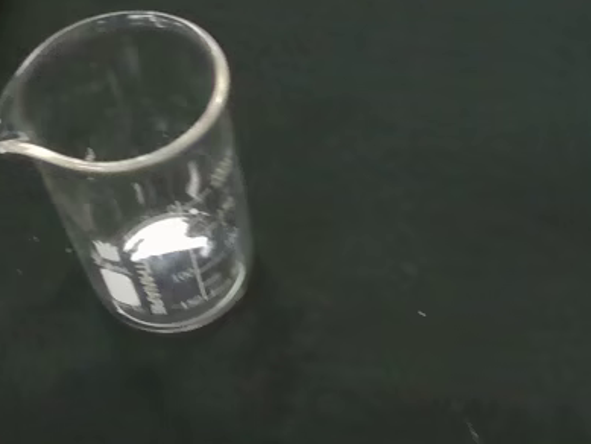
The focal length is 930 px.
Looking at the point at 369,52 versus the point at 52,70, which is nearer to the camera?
the point at 52,70

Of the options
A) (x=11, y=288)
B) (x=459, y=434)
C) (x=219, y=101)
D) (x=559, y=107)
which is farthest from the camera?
(x=559, y=107)

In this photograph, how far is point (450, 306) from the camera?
0.338m

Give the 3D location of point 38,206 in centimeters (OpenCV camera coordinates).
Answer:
(-10.5, -0.7, 37.6)

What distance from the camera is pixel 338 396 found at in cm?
31.9

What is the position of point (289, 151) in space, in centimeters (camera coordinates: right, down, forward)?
(-0.3, -2.9, 38.6)

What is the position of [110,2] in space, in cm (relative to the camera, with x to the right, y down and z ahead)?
(-8.9, -10.5, 44.8)

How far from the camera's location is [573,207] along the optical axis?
361 mm

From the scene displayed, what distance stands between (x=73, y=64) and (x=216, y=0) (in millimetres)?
156

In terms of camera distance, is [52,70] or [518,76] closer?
[52,70]

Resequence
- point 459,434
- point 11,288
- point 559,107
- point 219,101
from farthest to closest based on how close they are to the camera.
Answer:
1. point 559,107
2. point 11,288
3. point 459,434
4. point 219,101

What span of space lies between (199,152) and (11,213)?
0.135m

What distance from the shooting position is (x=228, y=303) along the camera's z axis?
13.35 inches

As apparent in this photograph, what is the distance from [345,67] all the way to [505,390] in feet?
0.538

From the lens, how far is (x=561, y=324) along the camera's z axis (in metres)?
0.332

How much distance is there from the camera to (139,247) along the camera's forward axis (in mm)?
293

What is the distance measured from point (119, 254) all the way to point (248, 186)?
0.092 m

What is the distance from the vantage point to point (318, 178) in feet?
1.235

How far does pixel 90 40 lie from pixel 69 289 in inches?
3.96

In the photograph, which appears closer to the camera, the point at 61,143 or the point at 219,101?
the point at 219,101

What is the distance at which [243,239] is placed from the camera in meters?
0.332

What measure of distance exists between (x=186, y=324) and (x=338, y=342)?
55mm

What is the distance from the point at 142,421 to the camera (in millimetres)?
316
